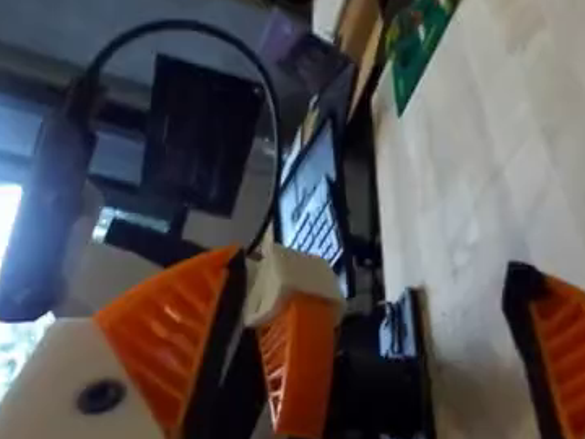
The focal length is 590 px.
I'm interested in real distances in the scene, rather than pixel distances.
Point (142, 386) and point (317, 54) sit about 149.5 cm from each other.
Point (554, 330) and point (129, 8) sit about 304.8 cm from each other.
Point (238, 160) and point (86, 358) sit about 198.8 cm from each other.
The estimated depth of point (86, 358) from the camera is 15.7 cm.
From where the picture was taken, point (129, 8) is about 291.6 cm away.
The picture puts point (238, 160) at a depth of 212.6 cm.
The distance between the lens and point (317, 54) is 156.5 cm.
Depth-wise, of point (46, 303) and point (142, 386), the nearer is point (142, 386).
